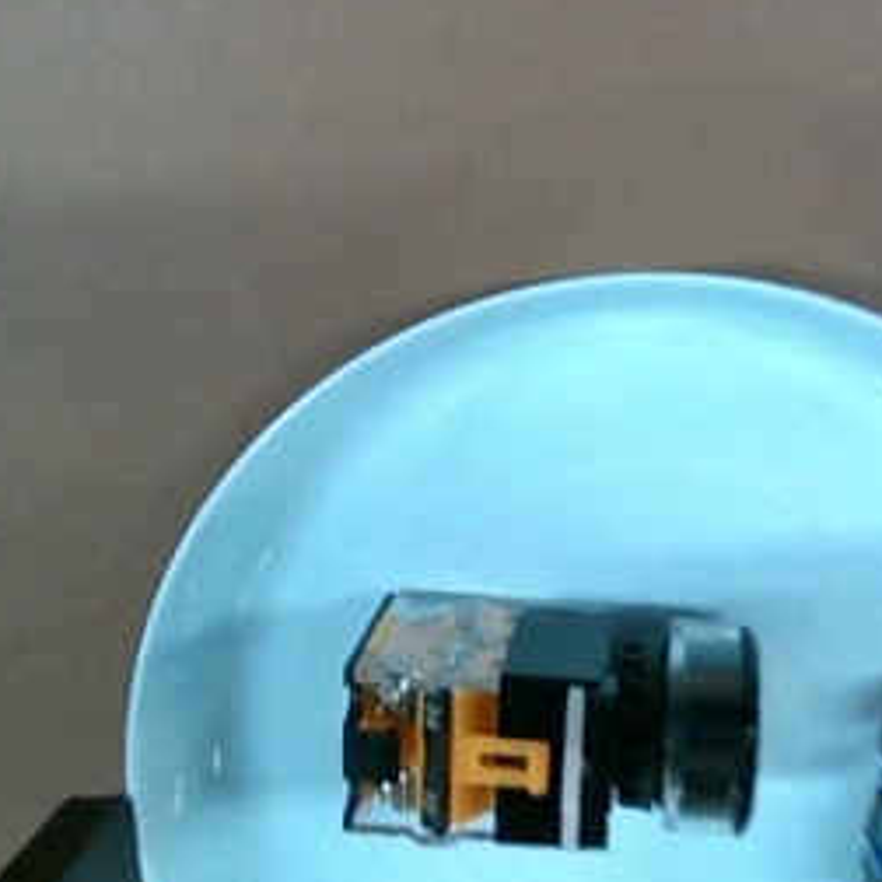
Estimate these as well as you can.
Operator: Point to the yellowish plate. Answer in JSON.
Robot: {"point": null}
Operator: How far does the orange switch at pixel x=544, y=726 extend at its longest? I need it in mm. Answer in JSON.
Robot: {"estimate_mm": 65}
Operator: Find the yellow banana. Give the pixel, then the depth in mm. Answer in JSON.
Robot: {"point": null, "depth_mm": null}
